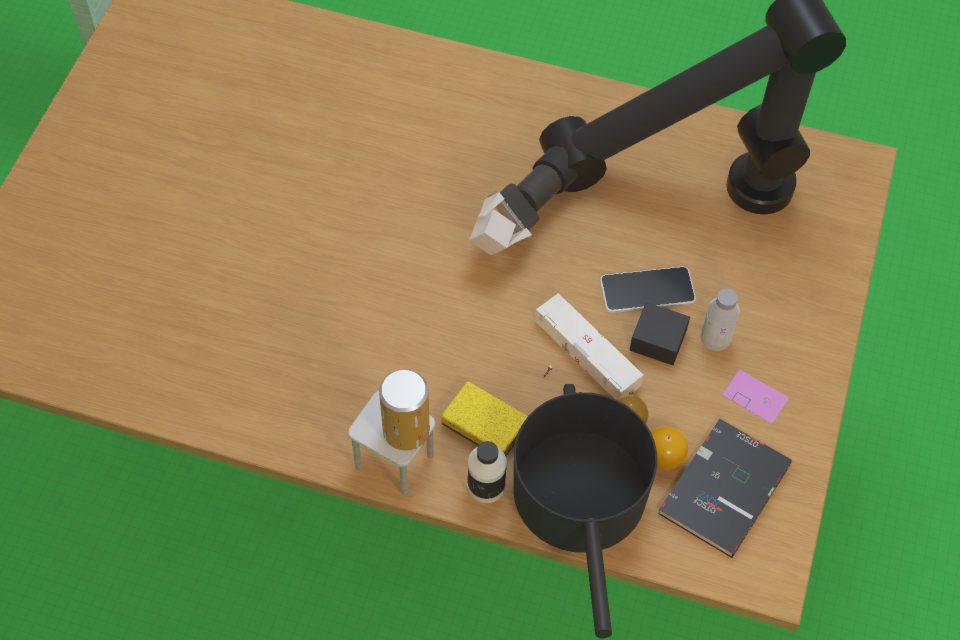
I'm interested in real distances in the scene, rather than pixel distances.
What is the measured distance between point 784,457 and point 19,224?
126.2 cm

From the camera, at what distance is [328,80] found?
2549 mm

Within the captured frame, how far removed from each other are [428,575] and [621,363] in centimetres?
88.0

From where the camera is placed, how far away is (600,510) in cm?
212.7

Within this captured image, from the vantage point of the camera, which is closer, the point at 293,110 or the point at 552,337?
the point at 552,337

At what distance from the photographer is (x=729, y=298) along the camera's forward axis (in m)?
2.185

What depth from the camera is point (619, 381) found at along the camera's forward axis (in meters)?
2.202

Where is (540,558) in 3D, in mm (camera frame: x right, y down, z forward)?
(120, 474, 2934)

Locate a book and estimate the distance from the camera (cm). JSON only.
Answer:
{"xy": [725, 487], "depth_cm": 213.6}

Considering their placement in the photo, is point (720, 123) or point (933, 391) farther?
point (933, 391)

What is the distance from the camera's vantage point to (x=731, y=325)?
2214 mm

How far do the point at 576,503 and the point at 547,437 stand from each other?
112mm

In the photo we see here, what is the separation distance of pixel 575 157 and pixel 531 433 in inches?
19.15

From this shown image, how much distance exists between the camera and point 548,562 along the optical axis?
2930 millimetres

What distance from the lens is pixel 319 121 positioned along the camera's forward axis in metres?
2.501

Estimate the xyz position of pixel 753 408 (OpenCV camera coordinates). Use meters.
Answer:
(0.412, 0.133, 2.220)

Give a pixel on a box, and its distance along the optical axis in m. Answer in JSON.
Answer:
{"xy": [659, 333], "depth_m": 2.240}

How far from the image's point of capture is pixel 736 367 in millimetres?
2258

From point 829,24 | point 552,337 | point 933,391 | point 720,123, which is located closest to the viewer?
point 829,24
